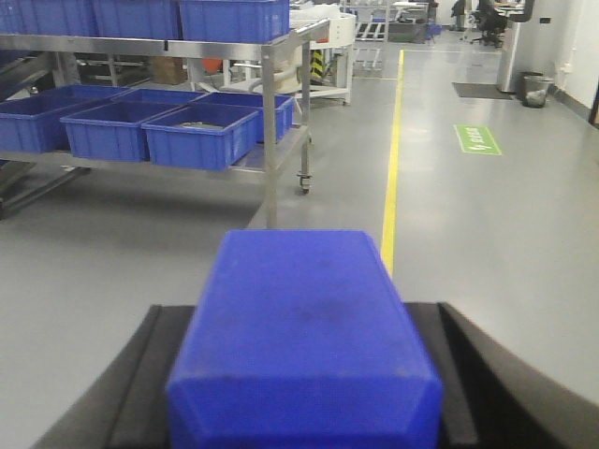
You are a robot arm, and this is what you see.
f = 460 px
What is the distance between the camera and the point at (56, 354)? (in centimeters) 142.6
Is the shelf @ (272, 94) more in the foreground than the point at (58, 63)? yes
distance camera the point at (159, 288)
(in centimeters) 173.5
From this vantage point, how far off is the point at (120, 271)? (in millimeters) 1836
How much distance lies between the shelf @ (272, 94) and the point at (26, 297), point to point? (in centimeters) 115.6
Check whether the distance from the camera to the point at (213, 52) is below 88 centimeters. no
